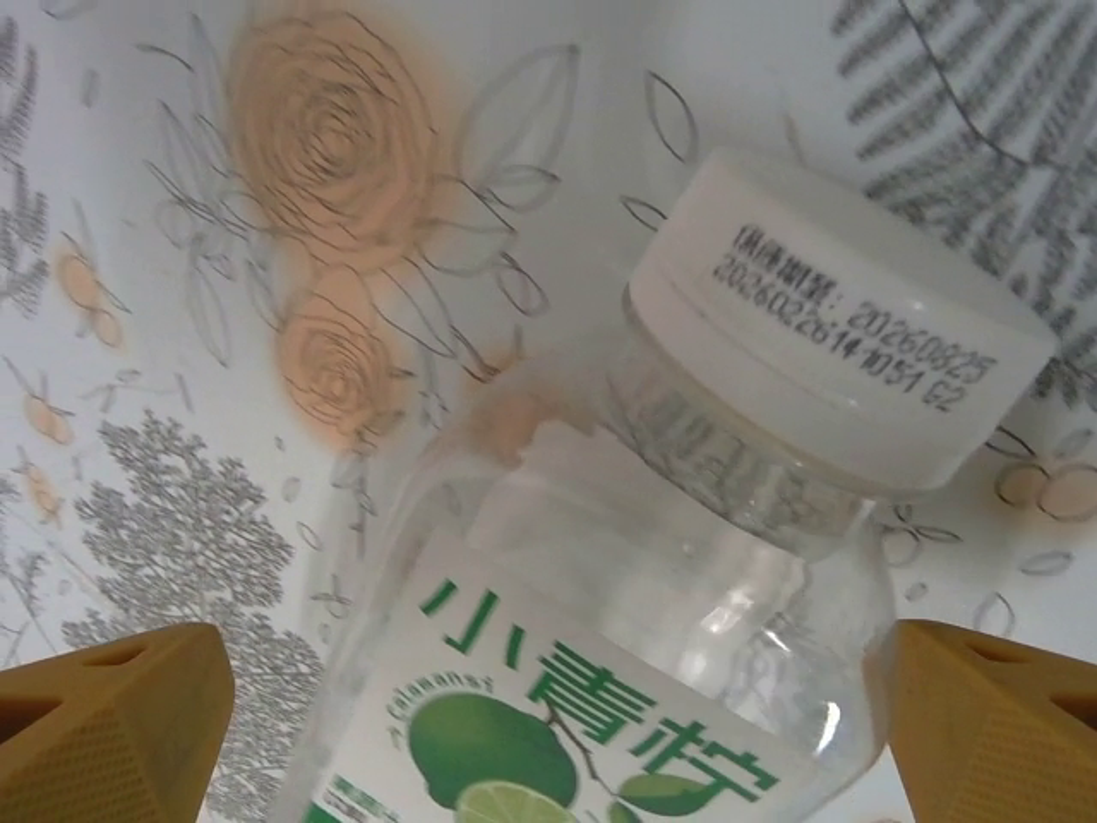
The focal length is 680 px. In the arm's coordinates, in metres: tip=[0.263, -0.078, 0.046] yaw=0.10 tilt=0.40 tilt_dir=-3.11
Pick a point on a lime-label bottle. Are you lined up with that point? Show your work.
Lime-label bottle: pixel (686, 566)
Going straight down, the gripper lands at: (554, 656)
Error right in the image ~ 0.017 m
Error up in the image ~ 0.018 m
Image right, in the arm's axes = (cos(yaw), sin(yaw)) = (cos(0.10), sin(0.10)) = (0.995, 0.100)
Image up, in the arm's axes = (-sin(yaw), cos(yaw)) = (-0.100, 0.995)
Move = error right * image right + error up * image up = 0.017 * (0.995, 0.100) + 0.018 * (-0.100, 0.995) = (0.015, 0.020) m
Target = tip + move = (0.263, -0.078) + (0.015, 0.020) = (0.278, -0.058) m
Length of the move = sqrt(0.015**2 + 0.020**2) = 0.025 m
Lined up (within 0.02 m)? 0.025 >= 0.02, so no
